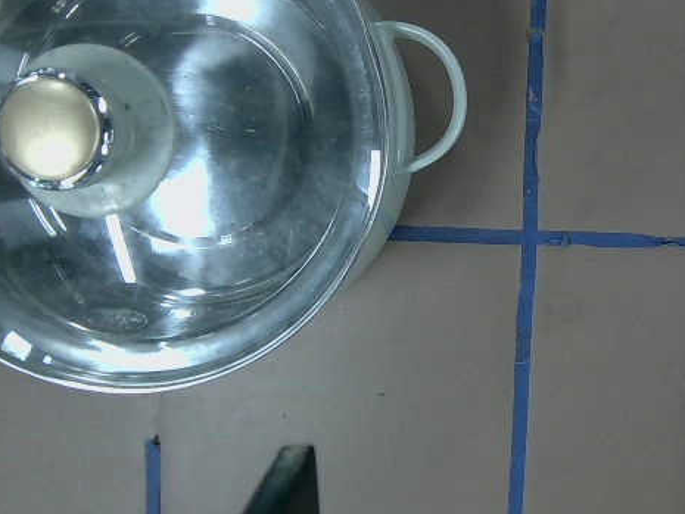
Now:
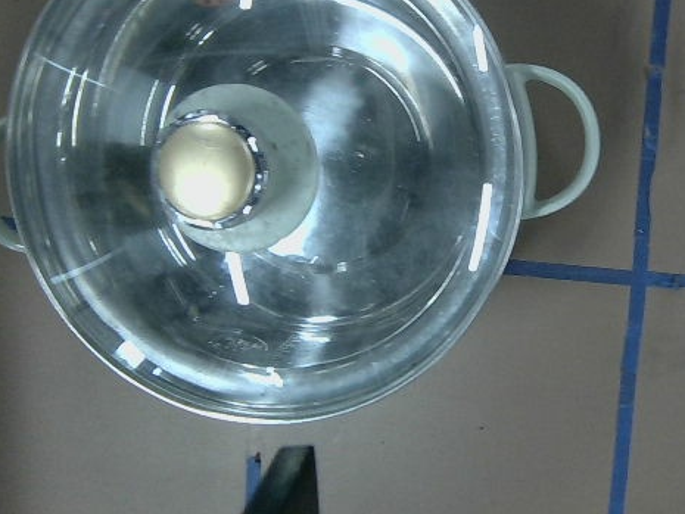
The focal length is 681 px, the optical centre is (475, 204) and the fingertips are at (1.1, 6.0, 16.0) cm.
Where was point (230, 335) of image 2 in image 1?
[107, 308]
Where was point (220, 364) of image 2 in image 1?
[93, 337]
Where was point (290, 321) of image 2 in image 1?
[173, 295]
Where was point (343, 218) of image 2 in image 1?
[225, 189]
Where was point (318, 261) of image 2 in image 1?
[202, 234]
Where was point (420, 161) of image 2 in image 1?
[301, 127]
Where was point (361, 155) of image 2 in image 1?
[243, 125]
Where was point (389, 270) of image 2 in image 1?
[276, 239]
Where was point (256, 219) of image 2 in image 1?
[109, 180]
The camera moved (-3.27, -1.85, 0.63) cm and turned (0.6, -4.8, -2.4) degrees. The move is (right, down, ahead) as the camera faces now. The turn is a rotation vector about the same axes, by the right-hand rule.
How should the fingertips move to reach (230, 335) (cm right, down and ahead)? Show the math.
In image 1: (107, 308)
Lens distortion: small
With the camera's turn undone = (107, 308) rotated by (-0.6, 4.8, 2.4) degrees = (173, 297)
Disparity in x = 173 - 230 = -57 px
Pixels from centre = 173 - 475 = -302 px
Depth = (focal length * move right - pixels from centre * move ahead) / disparity = (681 * (-3.27) - (-302) * 0.63) / (-57) = (-2226.87 - (-190.26)) / (-57) = -2036.61 / (-57) = 35.7 cm
Right of the camera = (x - centre x) * depth / focal length = (230 - 475) * 35.7 / 681 = -12.8 cm
Down from the camera = (y - centre y) * depth / focal length = (335 - 204) * 35.7 / 681 = 6.9 cm
From the fingertips = (right, down, depth) - fingertips = (-12.8, 6.9, 35.7) - (1.1, 6.0, 16.0) = (-13.9, 0.9, 19.7) cm
Between the fingers? no
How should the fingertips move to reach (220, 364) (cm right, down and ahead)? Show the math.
In image 1: (93, 337)
Lens distortion: small
With the camera's turn undone = (93, 337) rotated by (-0.6, 4.8, 2.4) degrees = (159, 324)
Disparity in x = 159 - 220 = -61 px
Pixels from centre = 159 - 475 = -316 px
Depth = (focal length * move right - pixels from centre * move ahead) / disparity = (681 * (-3.27) - (-316) * 0.63) / (-61) = (-2226.87 - (-199.08)) / (-61) = -2027.79 / (-61) = 33.2 cm
Right of the camera = (x - centre x) * depth / focal length = (220 - 475) * 33.2 / 681 = -12.4 cm
Down from the camera = (y - centre y) * depth / focal length = (364 - 204) * 33.2 / 681 = 7.8 cm
From the fingertips = (right, down, depth) - fingertips = (-12.4, 7.8, 33.2) - (1.1, 6.0, 16.0) = (-13.5, 1.8, 17.2) cm
Between the fingers? no
